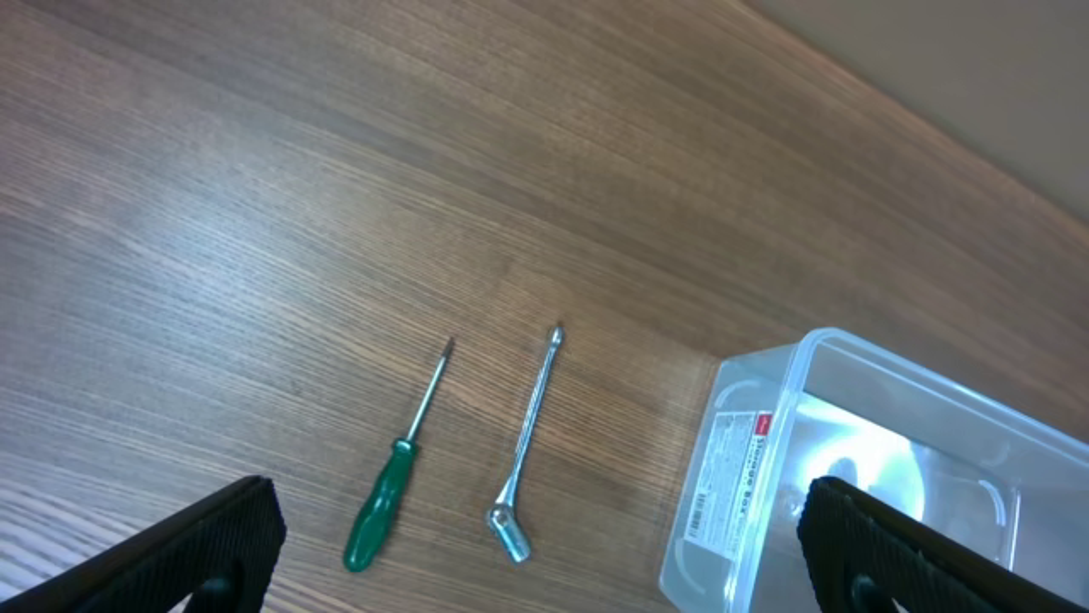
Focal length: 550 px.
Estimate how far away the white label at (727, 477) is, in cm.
30.8
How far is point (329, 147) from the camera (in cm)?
34.2
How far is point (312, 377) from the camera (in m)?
0.319
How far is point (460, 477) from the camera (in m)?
0.332
